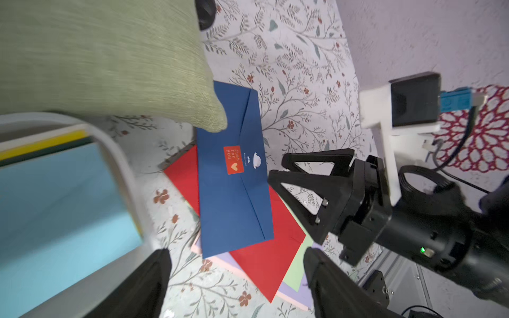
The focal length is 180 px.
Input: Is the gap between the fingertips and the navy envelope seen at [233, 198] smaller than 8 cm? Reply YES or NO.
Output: NO.
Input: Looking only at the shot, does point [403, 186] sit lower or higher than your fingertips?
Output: Higher.
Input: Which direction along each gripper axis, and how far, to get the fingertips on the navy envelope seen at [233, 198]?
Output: 1.2 cm left, then 6.7 cm down, then 13.1 cm forward.
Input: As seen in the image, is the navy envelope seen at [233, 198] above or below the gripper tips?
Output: Above.
